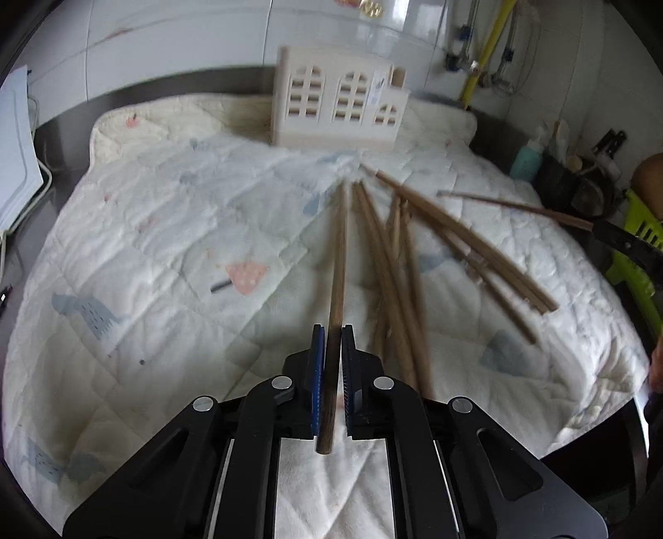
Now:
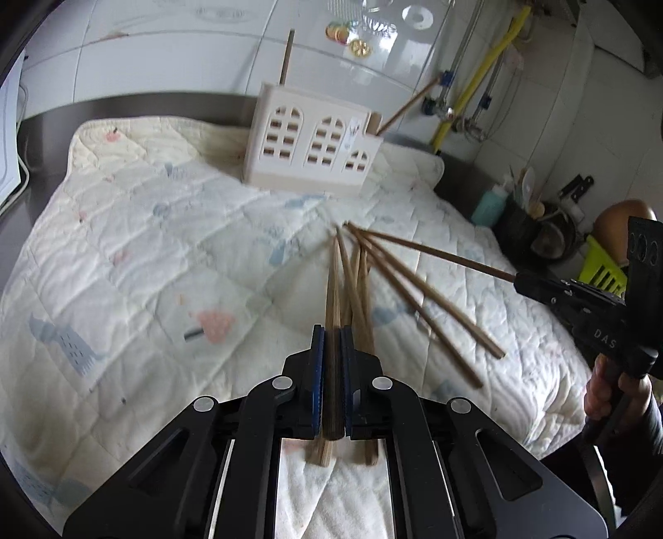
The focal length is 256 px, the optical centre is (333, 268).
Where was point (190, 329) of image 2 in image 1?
[218, 282]
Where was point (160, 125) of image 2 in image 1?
[180, 104]
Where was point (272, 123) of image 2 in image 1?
[294, 84]
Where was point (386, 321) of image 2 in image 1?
[433, 266]
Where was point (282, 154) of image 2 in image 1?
[308, 112]
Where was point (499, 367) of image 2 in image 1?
[553, 320]
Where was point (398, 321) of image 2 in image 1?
[445, 267]
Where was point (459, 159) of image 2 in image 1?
[490, 115]
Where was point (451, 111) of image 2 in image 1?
[475, 64]
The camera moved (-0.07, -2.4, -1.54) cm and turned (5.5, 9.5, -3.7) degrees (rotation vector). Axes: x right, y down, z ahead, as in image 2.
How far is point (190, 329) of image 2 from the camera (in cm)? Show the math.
Same point in image 1: (218, 282)
Lens distortion: too large to triangulate
Estimated depth ≈ 14.8 cm
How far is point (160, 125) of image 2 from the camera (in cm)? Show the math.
Same point in image 1: (180, 104)
Lens distortion: too large to triangulate
Estimated depth ≈ 27.6 cm
